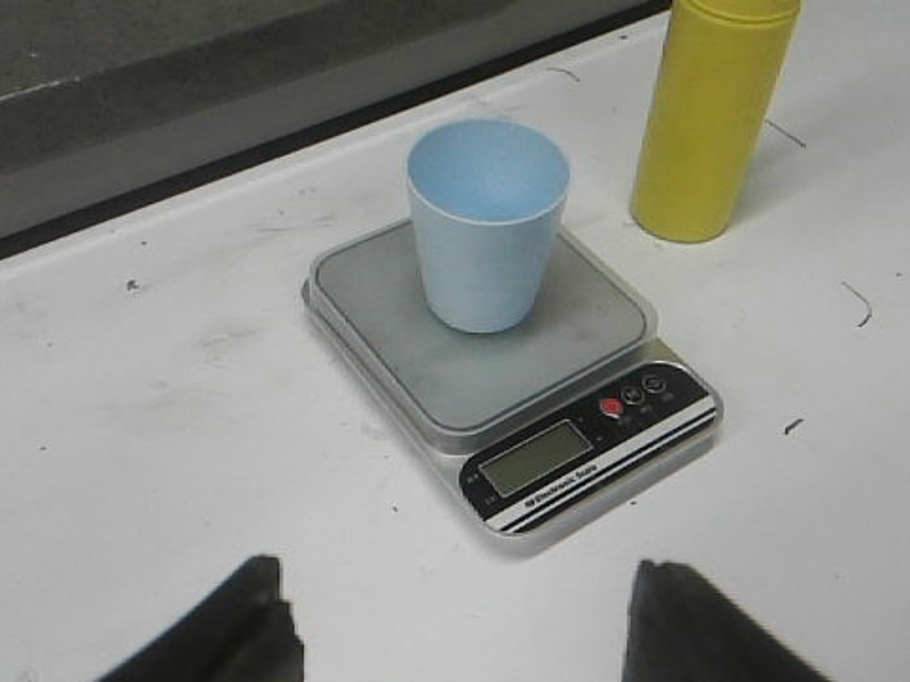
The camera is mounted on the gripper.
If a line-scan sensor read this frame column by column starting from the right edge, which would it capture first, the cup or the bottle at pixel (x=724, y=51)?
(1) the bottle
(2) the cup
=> (1)
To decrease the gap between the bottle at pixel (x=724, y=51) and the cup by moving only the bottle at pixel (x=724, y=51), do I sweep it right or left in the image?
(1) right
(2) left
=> (2)
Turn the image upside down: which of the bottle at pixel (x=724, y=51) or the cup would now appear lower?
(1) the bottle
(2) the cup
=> (1)
